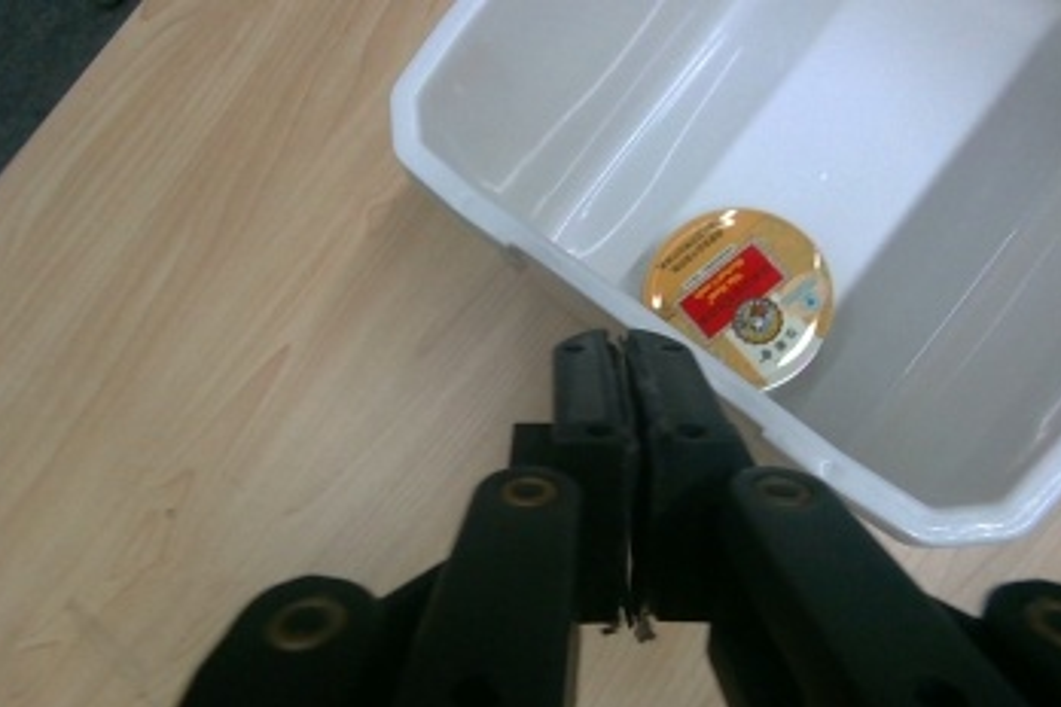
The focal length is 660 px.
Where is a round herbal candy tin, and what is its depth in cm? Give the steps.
Pixel: (736, 281)
Opposite edges: (677, 236), (821, 339)
Size in pixels = sqrt((821 - 677)^2 + (339 - 236)^2) = 177 px
True size: about 6.5 cm
Depth = focal length * true size / size in pixels = 660 * 6.5 / 177 = 24.2 cm
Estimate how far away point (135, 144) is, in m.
0.335
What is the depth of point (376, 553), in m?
0.282
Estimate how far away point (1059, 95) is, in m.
0.265
